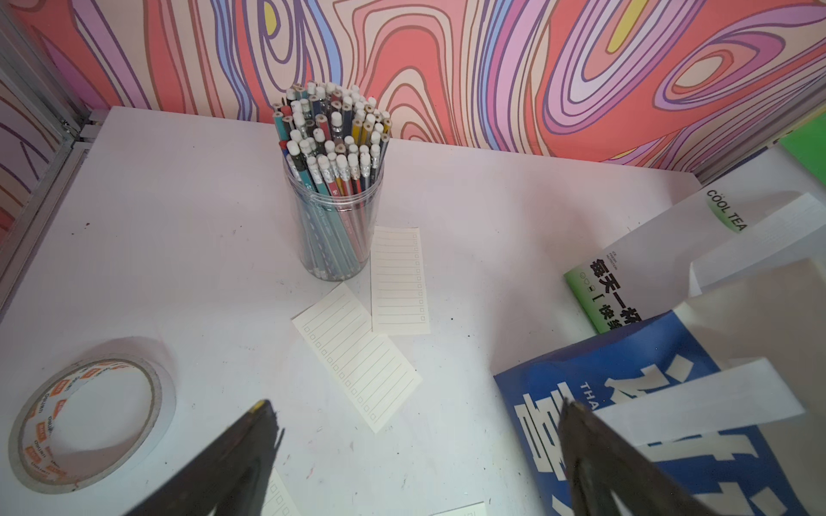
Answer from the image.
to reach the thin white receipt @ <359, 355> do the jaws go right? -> No.
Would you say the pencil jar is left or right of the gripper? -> Left.
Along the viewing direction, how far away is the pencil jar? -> 254 mm.
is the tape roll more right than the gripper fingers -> No.
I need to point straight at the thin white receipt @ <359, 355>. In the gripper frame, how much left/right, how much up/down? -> 60 mm to the left, 149 mm down.
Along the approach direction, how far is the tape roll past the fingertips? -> 103 mm.
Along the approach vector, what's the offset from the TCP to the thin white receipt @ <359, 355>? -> 174 mm.
